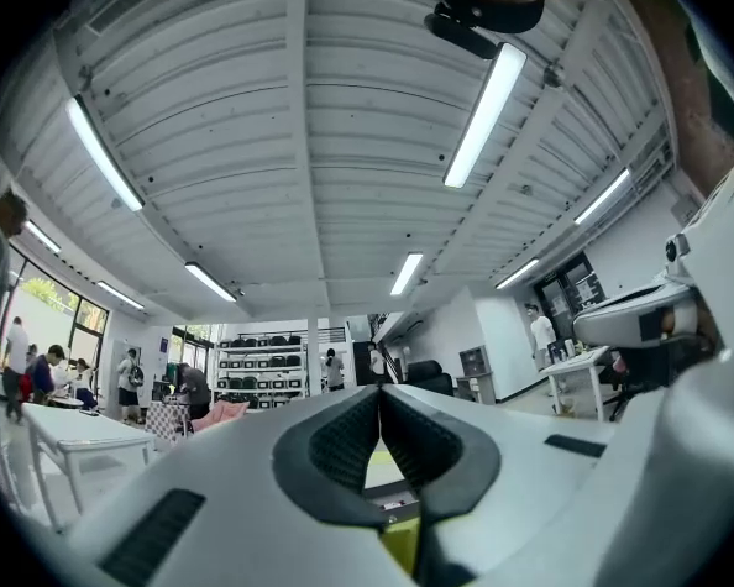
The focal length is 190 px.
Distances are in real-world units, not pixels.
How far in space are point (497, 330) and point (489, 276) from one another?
4.359 feet

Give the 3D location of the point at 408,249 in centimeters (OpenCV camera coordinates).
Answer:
(63.7, -69.2, 280.9)

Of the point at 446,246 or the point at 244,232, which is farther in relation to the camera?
the point at 446,246

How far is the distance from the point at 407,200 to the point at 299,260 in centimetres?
175.2

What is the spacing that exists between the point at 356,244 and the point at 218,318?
12.451ft

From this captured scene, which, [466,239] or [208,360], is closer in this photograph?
[466,239]

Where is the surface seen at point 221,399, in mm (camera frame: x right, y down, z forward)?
(-2925, 2106, 2938)

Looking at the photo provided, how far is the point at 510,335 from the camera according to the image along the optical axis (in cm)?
368.8

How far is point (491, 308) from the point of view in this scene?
12.821ft

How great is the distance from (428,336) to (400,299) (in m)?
1.898

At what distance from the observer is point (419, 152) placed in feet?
4.770

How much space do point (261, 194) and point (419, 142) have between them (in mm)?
1611

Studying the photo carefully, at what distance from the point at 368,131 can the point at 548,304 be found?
6064mm

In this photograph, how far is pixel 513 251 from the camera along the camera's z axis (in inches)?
122.28

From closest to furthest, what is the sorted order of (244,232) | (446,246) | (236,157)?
(236,157)
(244,232)
(446,246)

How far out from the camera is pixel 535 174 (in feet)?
5.117

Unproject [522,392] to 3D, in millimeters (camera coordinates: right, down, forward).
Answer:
(3496, 2266, 3171)

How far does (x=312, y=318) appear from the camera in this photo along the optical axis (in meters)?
4.243

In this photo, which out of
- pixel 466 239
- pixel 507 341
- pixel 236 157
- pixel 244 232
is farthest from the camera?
pixel 507 341

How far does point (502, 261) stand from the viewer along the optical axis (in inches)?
134.92

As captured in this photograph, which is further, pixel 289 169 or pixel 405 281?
pixel 405 281

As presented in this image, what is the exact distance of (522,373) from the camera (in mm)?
3347

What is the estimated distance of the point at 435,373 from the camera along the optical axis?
1.591 m
